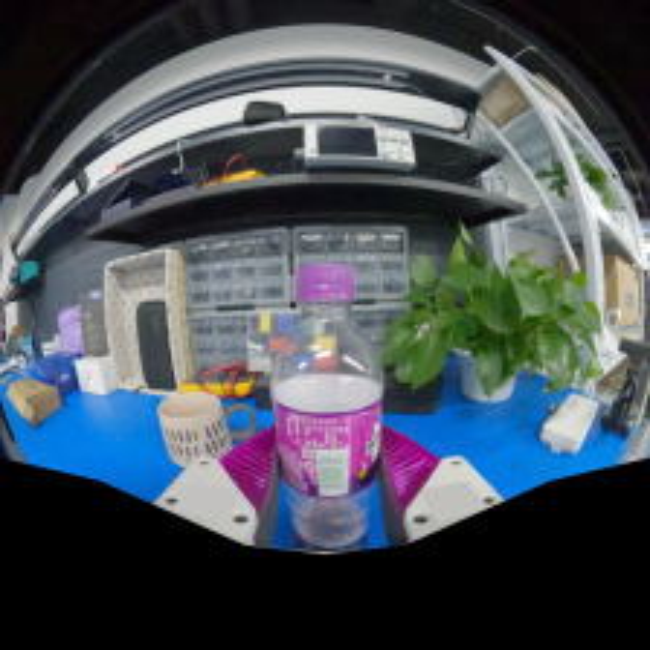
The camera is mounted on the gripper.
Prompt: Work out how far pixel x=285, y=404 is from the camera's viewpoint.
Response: 110 millimeters

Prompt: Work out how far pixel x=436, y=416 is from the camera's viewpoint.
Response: 408 millimeters

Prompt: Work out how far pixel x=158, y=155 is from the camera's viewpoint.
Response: 468 millimeters

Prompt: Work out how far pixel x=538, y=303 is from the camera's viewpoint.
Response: 215 millimeters

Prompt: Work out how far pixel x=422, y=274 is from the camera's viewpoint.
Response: 450 millimeters

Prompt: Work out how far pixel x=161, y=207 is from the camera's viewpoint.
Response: 420 millimeters

